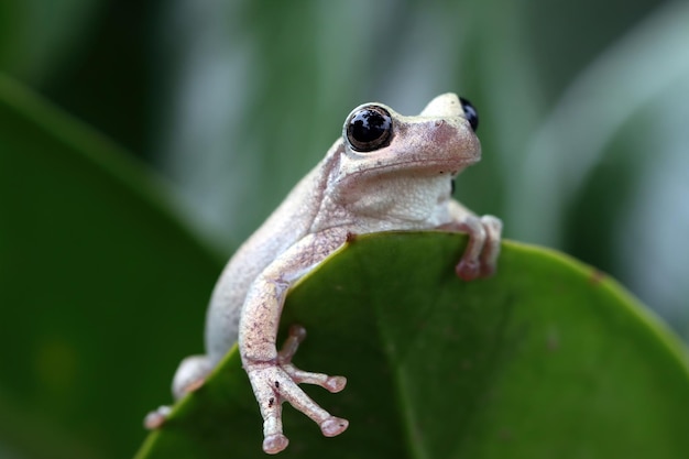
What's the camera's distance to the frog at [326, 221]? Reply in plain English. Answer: The range from the camera to the frog at [326, 221] is 13.4 centimeters.
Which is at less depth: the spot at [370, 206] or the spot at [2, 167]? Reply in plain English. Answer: Depth-wise, of the spot at [370, 206] and the spot at [2, 167], the nearer is the spot at [370, 206].
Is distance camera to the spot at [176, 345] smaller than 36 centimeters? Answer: Yes.
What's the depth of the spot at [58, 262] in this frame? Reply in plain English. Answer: From the viewpoint of this photo, the spot at [58, 262] is 16.5 centimeters away.
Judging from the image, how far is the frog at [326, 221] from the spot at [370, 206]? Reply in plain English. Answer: A straight line from the frog at [326, 221] to the spot at [370, 206] would be 0.5 centimeters long.
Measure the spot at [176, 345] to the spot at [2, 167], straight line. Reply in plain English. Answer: The real-world distance between the spot at [176, 345] and the spot at [2, 167] is approximately 3.1 centimeters.
